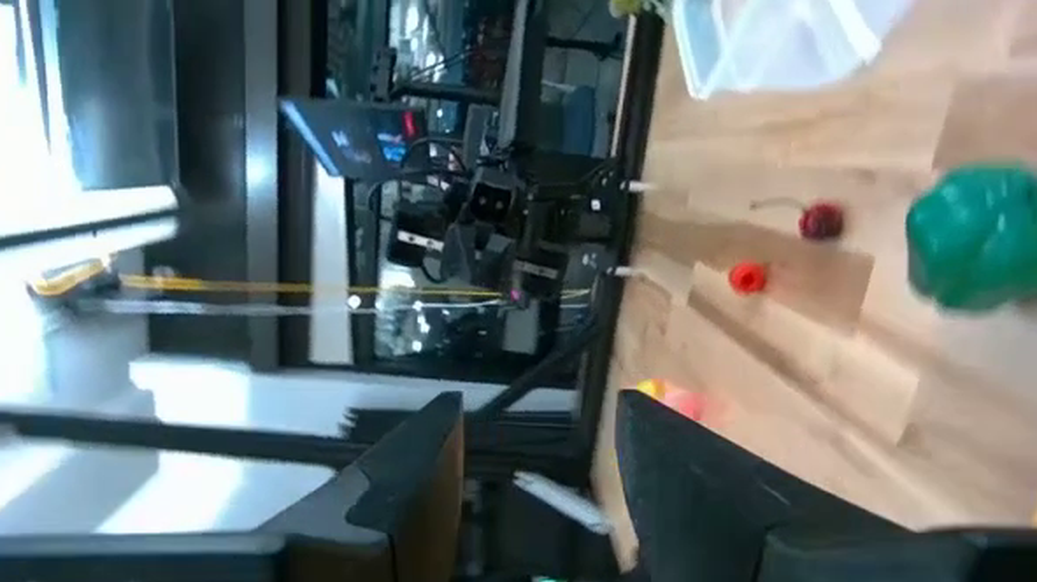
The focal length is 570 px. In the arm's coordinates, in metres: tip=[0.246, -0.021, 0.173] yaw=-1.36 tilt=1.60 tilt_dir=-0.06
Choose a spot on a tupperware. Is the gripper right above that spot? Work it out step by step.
Tupperware: pixel (783, 41)
Going straight down, the gripper lands: right of the picture
Gap right in the picture: about 0.170 m (measured in the arm's xy plane; from this camera angle, the point appears left of the landing spot)
Gap up in the picture: about 0.223 m
Picture right, in the arm's axes = (cos(yaw), sin(yaw)) = (cos(-1.36), sin(-1.36)) = (0.209, -0.978)
Picture up, in the arm's axes = (-sin(yaw), cos(yaw)) = (0.978, 0.209)
Move = gap right * picture right + gap up * picture up = 0.170 * (0.209, -0.978) + 0.223 * (0.978, 0.209) = (0.254, -0.120) m
Goal = tip + move = (0.246, -0.021) + (0.254, -0.120) = (0.500, -0.141) m
Distance to move = sqrt(0.254^2 + (-0.120)^2) = 0.281 m
Lined up (within 0.02 m)? 0.281 >= 0.02, so no
